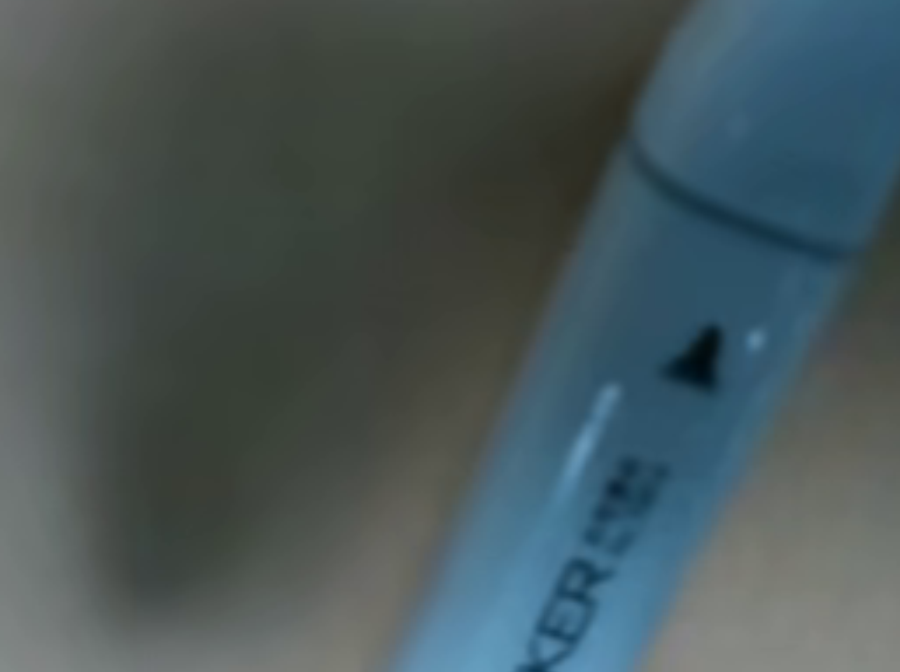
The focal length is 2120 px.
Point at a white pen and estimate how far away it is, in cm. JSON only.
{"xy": [751, 176], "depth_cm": 12.9}
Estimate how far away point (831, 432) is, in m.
0.151
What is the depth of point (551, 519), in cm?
13.8
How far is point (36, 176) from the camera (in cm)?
13.7
